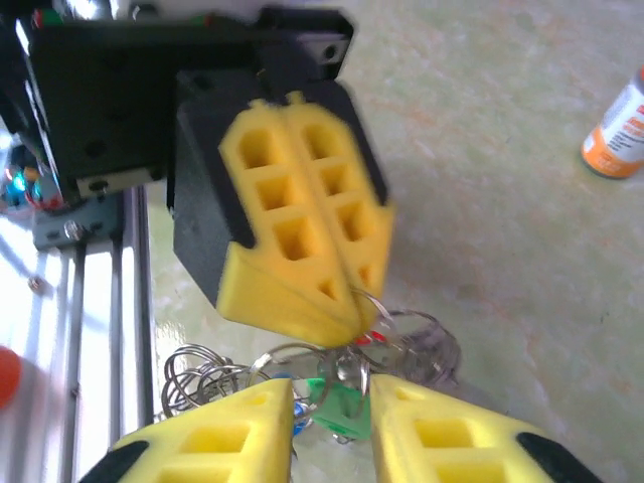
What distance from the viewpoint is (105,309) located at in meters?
0.303

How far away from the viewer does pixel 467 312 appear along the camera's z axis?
0.985 feet

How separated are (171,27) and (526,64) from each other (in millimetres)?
481

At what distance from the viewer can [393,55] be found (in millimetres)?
468

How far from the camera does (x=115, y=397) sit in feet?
0.884

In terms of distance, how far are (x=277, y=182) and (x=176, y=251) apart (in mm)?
51

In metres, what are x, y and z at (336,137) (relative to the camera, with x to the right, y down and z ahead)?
(0.003, -0.029, 0.110)

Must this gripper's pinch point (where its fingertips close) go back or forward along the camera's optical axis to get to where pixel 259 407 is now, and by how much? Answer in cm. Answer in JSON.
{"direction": "back", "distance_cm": 1.7}

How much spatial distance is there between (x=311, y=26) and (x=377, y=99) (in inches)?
12.34

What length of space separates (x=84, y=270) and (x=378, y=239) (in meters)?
0.301

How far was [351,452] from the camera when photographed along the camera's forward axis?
0.822 feet

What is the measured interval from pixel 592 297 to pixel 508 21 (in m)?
0.390

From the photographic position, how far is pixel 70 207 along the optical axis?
340 mm

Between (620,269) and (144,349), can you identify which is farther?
(620,269)

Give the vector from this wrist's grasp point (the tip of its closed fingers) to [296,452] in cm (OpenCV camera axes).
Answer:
(-2.0, 9.8, 15.7)

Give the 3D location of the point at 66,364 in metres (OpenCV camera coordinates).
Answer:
(-0.186, 0.088, 0.280)

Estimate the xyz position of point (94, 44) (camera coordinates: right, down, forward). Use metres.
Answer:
(-0.052, -0.044, 0.087)

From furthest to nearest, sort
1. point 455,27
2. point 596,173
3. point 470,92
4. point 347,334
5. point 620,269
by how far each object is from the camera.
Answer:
point 455,27
point 470,92
point 596,173
point 620,269
point 347,334

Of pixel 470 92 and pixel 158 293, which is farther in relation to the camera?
pixel 470 92

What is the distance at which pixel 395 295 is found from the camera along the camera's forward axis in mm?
308

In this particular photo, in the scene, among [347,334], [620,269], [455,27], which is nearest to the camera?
[347,334]

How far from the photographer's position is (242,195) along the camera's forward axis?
0.092 meters

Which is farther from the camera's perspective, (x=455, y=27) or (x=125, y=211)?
(x=455, y=27)

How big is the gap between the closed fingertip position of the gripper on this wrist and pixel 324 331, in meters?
0.016

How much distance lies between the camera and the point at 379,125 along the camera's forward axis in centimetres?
40.6

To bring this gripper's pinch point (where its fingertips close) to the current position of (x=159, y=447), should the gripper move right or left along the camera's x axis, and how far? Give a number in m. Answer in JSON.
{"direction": "left", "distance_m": 0.028}

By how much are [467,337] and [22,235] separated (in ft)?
1.235
